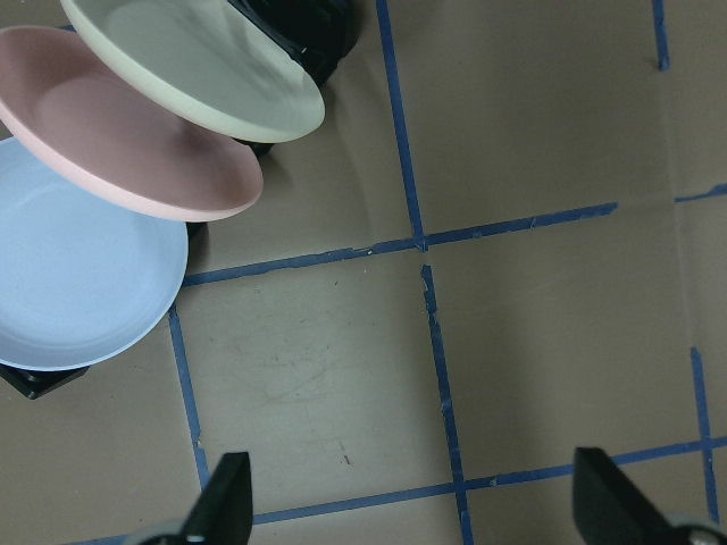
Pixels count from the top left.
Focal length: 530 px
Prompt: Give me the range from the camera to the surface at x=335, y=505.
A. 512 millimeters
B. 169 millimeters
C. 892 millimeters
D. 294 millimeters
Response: A

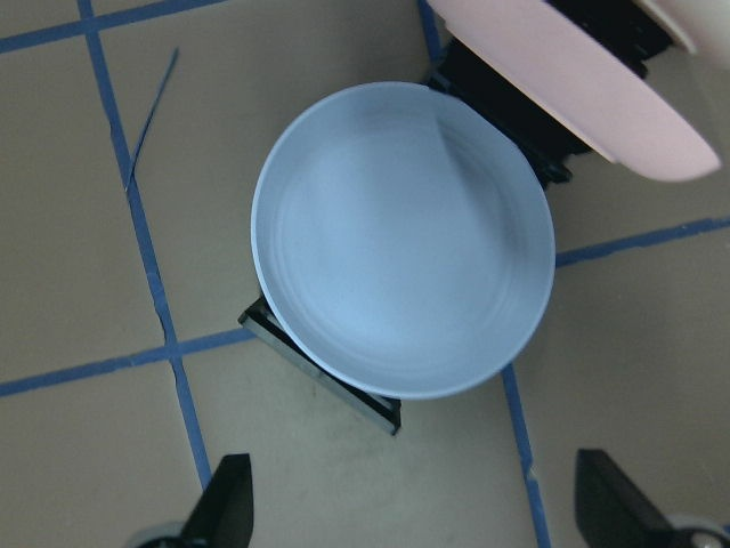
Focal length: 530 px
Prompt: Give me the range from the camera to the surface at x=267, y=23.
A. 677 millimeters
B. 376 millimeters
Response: B

